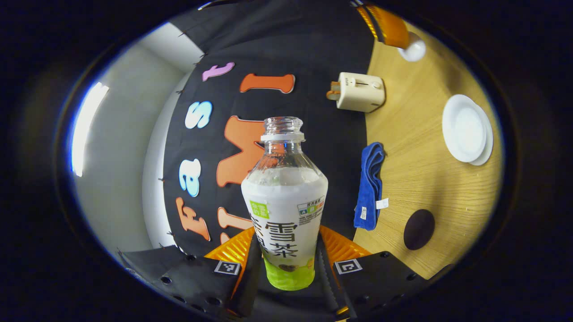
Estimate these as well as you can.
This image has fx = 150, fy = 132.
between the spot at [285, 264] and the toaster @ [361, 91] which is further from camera The toaster @ [361, 91]
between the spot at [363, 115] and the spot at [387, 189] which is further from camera The spot at [363, 115]
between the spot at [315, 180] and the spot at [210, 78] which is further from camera The spot at [210, 78]
